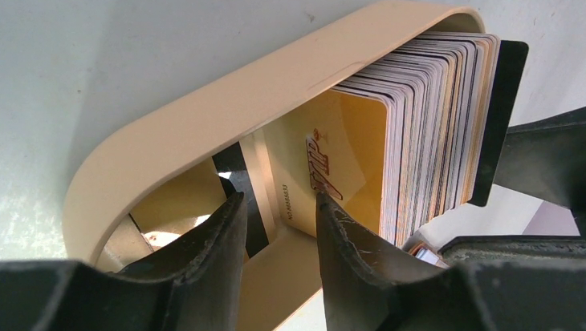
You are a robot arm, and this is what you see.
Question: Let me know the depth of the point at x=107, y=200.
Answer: 8.4 cm

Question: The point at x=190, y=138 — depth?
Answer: 9.5 cm

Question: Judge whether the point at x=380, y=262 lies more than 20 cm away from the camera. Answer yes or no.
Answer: no

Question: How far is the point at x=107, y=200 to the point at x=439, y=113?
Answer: 11.5 cm

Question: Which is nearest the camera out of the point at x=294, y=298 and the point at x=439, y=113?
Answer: the point at x=439, y=113

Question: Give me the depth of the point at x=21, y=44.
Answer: 8.9 cm

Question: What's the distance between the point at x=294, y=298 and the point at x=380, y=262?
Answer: 9.4 cm

